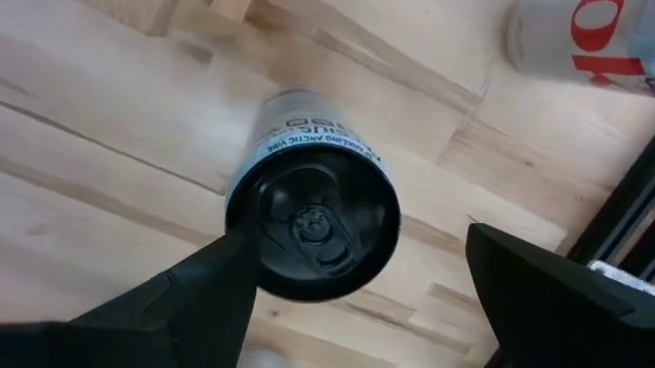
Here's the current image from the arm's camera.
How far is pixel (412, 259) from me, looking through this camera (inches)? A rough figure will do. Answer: It's 12 in away.
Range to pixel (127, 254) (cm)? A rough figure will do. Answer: Looks like 29 cm.
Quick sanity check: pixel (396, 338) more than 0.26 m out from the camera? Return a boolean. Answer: True
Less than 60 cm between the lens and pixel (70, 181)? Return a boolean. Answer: True
